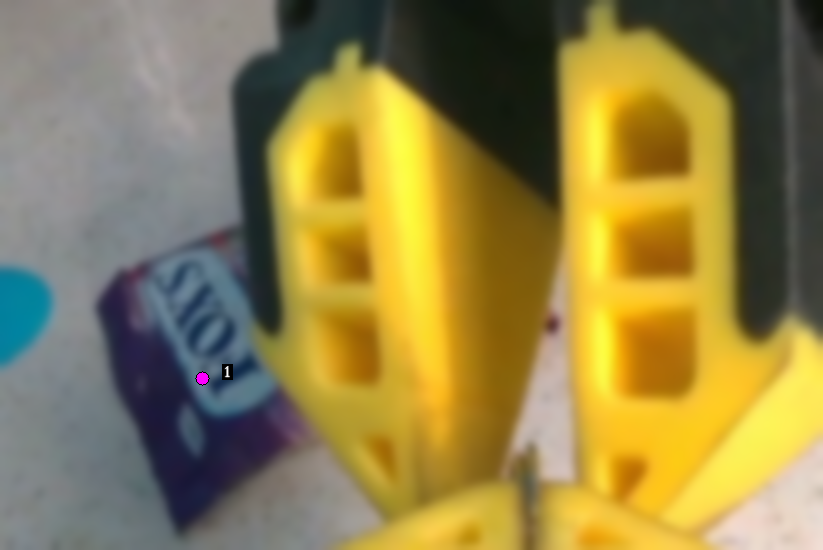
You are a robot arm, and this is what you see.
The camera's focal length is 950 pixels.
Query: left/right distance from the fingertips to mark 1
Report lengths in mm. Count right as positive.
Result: -125
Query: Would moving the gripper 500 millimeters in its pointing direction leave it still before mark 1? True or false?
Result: False.
